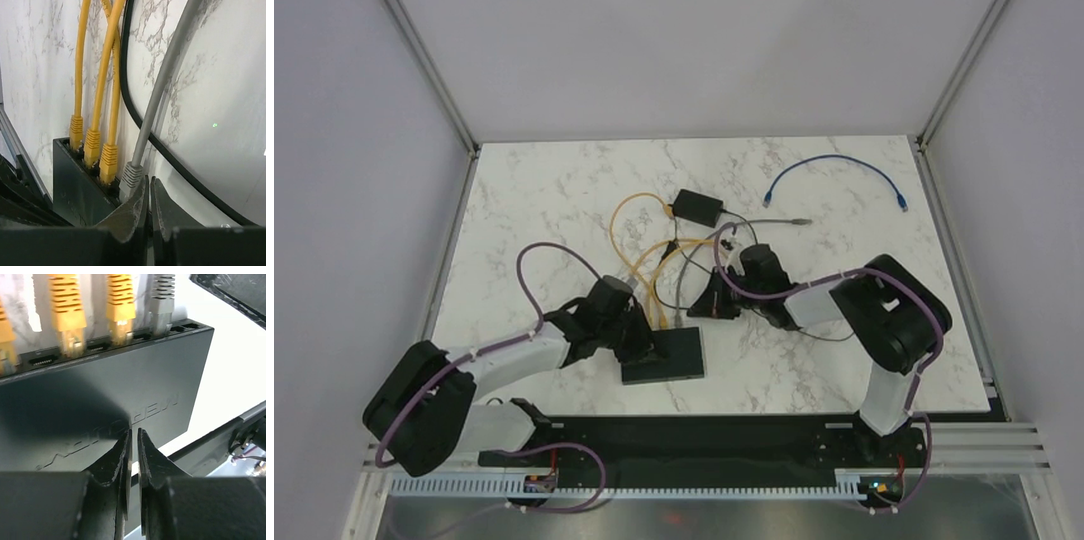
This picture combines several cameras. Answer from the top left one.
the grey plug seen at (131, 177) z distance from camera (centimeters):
16.8
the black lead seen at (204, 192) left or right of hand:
right
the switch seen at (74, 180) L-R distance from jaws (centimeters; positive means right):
-7.2
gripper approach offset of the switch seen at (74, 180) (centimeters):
4.5
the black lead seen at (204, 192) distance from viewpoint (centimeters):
13.1
